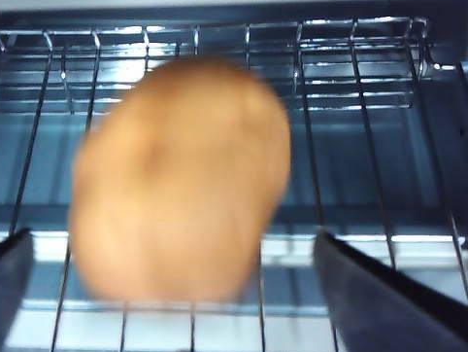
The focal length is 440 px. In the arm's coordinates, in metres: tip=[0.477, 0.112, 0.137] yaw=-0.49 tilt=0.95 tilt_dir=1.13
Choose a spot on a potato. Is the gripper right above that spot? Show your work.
Potato: at (183, 172)
Going straight down, the gripper lands at: (184, 259)
Offset right in the picture ≈ 0.001 m
Offset up in the picture ≈ 0.015 m
Picture right, in the arm's axes = (cos(yaw), sin(yaw)) = (cos(-0.49), sin(-0.49)) = (0.882, -0.471)
Picture up, in the arm's axes = (-sin(yaw), cos(yaw)) = (0.471, 0.882)
Move = offset right · picture right + offset up · picture up = 0.001 · (0.882, -0.471) + 0.015 · (0.471, 0.882) = (0.008, 0.013) m
Goal = tip + move = (0.477, 0.112) + (0.008, 0.013) = (0.485, 0.125) m
Distance to move = √(0.008² + 0.013²) = 0.015 m
Lined up (within 0.02 m)? 0.015 < 0.02, so yes
